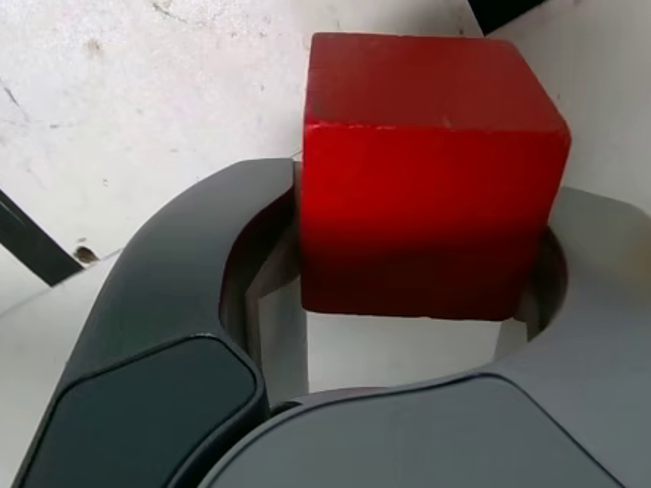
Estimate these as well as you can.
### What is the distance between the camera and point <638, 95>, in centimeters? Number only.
17.6

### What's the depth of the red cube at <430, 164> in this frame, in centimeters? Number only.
8.7

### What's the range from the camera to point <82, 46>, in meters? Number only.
0.172

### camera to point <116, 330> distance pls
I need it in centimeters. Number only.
7.7

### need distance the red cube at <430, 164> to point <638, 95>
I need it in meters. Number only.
0.123

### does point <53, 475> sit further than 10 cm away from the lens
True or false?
False.

